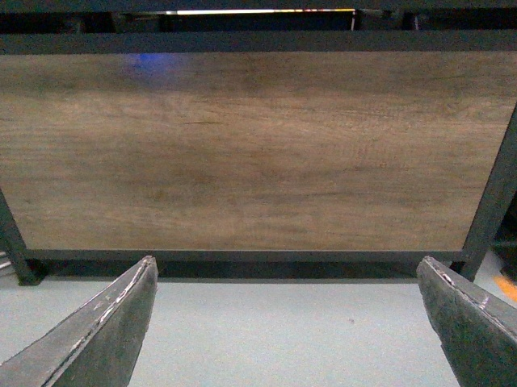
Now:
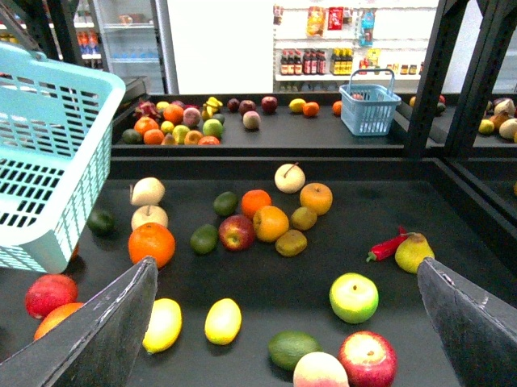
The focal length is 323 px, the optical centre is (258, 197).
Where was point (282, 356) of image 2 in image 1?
out of view
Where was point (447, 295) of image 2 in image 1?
on the gripper
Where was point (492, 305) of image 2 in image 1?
on the gripper
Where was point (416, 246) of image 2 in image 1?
hidden
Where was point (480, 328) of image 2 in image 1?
on the gripper
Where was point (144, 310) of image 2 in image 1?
on the gripper
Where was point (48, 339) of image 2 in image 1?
on the gripper
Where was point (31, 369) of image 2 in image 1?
on the gripper
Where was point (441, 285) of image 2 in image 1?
on the gripper
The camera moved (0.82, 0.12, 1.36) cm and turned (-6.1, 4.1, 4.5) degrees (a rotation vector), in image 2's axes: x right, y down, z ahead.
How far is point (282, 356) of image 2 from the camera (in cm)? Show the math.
Match in image 1: out of view, so can't triangulate
Depth ≈ 48.3 cm
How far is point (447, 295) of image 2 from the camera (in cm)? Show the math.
Match in image 1: it moves with the camera, so can't triangulate
Depth ≈ 8.6 cm
